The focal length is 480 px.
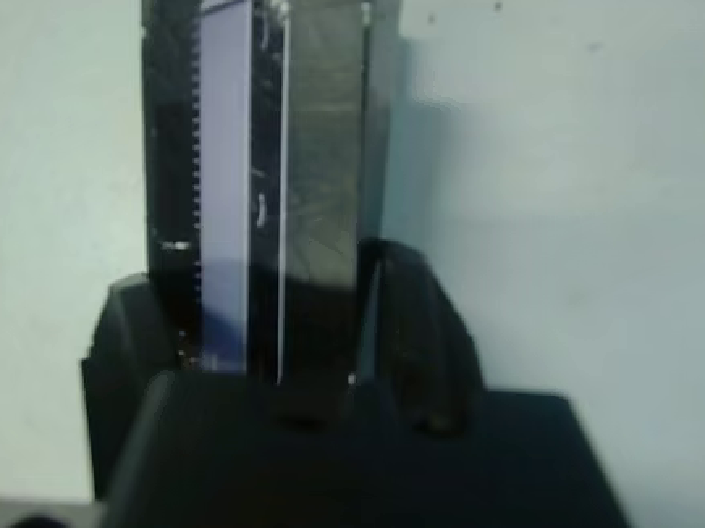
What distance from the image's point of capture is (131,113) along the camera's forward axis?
0.182m

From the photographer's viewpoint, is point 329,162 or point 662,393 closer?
point 329,162

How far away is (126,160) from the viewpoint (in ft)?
0.583

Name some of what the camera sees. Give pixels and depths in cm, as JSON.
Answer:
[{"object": "lid", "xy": [270, 147], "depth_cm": 10.1}]

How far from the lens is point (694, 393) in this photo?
0.416ft

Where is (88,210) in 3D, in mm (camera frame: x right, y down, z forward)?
(-98, -20, 175)

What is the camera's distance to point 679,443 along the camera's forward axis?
12.5 centimetres

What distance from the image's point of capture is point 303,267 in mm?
100

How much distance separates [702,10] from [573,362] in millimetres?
114

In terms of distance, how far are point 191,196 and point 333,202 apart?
0.109 ft

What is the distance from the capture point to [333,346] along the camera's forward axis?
0.322 ft

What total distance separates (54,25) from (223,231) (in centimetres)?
16.0

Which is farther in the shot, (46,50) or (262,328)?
(46,50)

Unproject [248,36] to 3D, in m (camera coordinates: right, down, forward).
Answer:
(-0.022, -0.047, 0.102)

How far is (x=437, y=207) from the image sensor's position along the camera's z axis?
14.8 centimetres

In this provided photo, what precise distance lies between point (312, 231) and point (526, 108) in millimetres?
90

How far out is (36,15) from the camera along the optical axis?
199 mm
